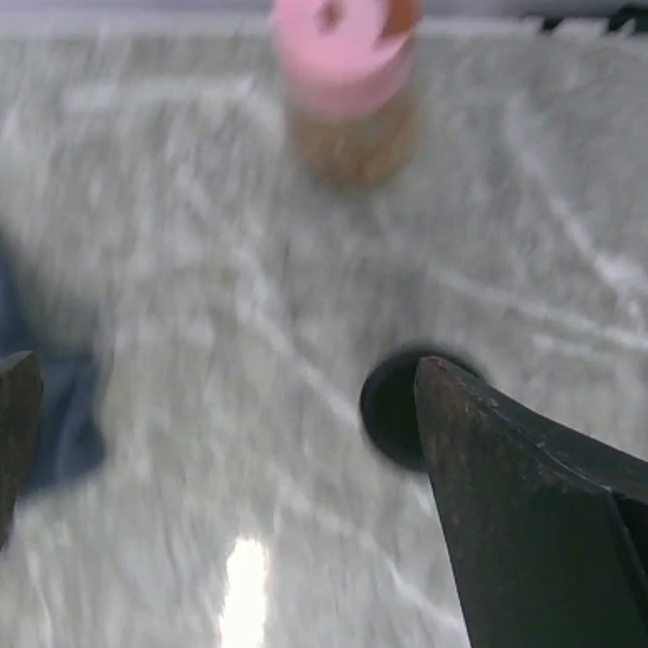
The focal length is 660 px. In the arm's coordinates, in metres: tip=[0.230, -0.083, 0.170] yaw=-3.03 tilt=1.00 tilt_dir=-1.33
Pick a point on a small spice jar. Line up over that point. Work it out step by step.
Small spice jar: at (348, 4)
Going straight down, the gripper lands at: (309, 371)
Gap right in the picture ≈ 0.026 m
Gap up in the picture ≈ 0.119 m
Picture right, in the arm's axes = (cos(yaw), sin(yaw)) = (cos(-3.03), sin(-3.03)) = (-0.994, -0.111)
Picture up, in the arm's axes = (-sin(yaw), cos(yaw)) = (0.111, -0.994)
Move = gap right · picture right + gap up · picture up = 0.026 · (-0.994, -0.111) + 0.119 · (0.111, -0.994) = (-0.013, -0.121) m
Goal = tip + move = (0.230, -0.083) + (-0.013, -0.121) = (0.217, -0.204) m
Length of the move = √((-0.013)² + (-0.121)²) = 0.122 m
Lined up before moving (within 0.02 m)? 0.122 ≥ 0.02, so no
